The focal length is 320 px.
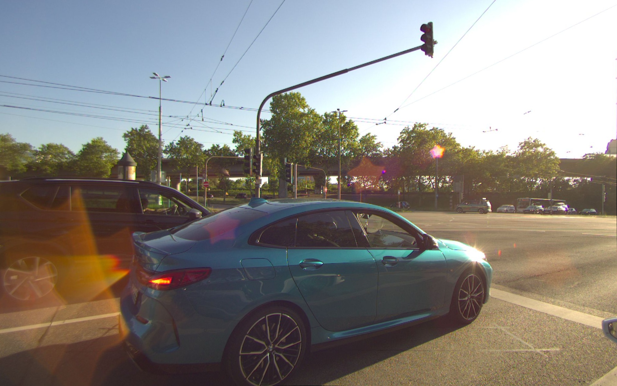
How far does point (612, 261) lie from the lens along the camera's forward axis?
25.6 feet

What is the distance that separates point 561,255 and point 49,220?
1128 centimetres

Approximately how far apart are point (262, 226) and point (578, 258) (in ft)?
30.4

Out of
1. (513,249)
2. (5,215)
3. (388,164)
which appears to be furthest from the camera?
(388,164)

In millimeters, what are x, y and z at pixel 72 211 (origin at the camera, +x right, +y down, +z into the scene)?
(-3340, 216, 4433)

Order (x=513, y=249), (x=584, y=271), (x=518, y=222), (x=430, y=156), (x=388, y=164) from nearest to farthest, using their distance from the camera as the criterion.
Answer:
(x=584, y=271) → (x=513, y=249) → (x=518, y=222) → (x=430, y=156) → (x=388, y=164)

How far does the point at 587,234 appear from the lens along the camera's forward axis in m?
13.3

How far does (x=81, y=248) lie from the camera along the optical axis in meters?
4.48

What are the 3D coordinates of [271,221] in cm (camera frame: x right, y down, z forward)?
(-35, 22, 280)

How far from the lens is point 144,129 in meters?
68.0

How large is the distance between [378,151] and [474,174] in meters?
21.6

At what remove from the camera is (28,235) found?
4.15m

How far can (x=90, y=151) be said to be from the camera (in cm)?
7373

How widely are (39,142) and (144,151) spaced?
30794 millimetres

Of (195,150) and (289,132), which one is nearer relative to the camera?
(289,132)

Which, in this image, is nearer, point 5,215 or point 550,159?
point 5,215

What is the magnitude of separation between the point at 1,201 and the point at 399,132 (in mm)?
75345

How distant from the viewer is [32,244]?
14.5 feet

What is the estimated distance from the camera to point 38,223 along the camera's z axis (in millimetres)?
4262

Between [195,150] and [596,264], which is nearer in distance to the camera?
[596,264]

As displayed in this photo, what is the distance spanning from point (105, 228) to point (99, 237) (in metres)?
0.14

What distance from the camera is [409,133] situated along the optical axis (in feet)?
229

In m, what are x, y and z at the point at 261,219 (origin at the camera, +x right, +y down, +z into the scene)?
(-0.41, 0.19, 2.63)
